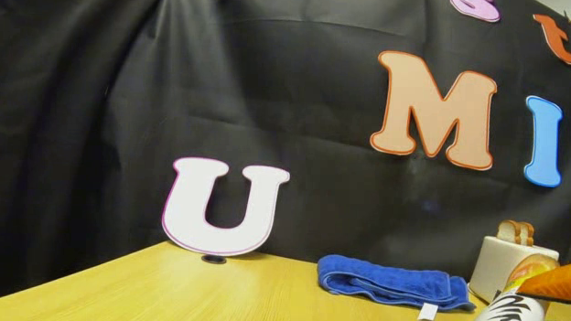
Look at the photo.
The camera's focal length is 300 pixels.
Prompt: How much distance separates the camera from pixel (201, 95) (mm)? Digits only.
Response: 862

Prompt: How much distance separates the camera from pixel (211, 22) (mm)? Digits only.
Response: 888

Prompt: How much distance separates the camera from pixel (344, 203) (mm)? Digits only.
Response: 777

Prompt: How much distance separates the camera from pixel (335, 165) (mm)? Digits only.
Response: 789

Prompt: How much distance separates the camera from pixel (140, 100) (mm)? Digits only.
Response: 766

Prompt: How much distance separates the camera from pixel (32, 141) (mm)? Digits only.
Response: 443

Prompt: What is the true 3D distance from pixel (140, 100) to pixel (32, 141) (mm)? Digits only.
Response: 369

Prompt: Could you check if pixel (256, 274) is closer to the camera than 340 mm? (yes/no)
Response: no

